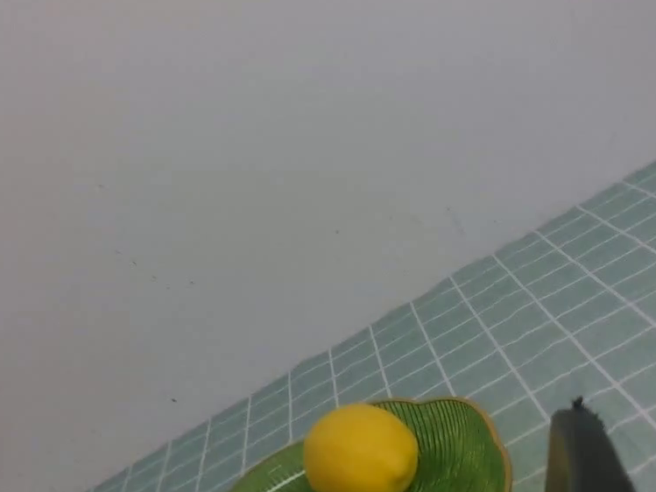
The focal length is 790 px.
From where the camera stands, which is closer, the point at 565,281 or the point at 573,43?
the point at 565,281

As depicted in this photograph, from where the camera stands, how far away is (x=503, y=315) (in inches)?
26.26

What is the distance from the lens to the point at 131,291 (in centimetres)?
75.8

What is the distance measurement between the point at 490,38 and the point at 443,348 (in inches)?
10.93

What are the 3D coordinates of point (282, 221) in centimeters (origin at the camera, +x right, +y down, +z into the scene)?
(-4.3, -2.3, 75.0)

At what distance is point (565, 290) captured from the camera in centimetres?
64.6

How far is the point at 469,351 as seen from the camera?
2.121 ft

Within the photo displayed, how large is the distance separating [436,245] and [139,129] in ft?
0.979

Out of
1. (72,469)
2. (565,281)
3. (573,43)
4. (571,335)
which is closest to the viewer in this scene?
(571,335)

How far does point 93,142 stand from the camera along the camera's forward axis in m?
0.700

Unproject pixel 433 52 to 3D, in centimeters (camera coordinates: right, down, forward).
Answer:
(9.3, -17.1, 70.6)

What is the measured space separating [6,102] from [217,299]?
9.92 inches

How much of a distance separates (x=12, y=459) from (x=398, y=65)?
21.54 inches

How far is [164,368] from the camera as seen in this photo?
0.793 metres

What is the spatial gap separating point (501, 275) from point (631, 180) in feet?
0.538

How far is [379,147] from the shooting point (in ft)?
2.413

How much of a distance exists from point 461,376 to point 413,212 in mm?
200

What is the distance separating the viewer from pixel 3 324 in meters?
0.755

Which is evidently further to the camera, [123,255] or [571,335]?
[123,255]

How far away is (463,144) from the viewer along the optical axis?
0.744m

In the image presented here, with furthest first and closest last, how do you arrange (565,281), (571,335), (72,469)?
(72,469) > (565,281) > (571,335)

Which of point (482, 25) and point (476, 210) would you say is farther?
point (476, 210)

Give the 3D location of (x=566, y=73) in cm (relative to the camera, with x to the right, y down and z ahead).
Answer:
(21.8, -15.8, 72.9)
